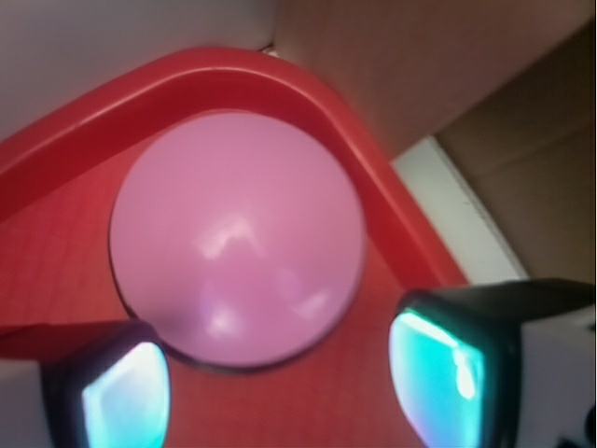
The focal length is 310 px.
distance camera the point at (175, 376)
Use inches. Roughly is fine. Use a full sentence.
Relative to the camera, the point at (175, 376) sits at a depth of 4 in.

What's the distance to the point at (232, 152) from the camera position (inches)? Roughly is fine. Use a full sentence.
The point at (232, 152) has a depth from the camera of 3 in.

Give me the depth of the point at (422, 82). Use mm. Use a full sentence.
From the lens, the point at (422, 82) is about 80 mm away.

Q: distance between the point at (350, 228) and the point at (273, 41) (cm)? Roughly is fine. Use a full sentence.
A straight line from the point at (350, 228) to the point at (273, 41) would be 9 cm long.

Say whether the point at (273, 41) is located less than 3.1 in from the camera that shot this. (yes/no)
no

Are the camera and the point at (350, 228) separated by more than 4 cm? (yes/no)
yes

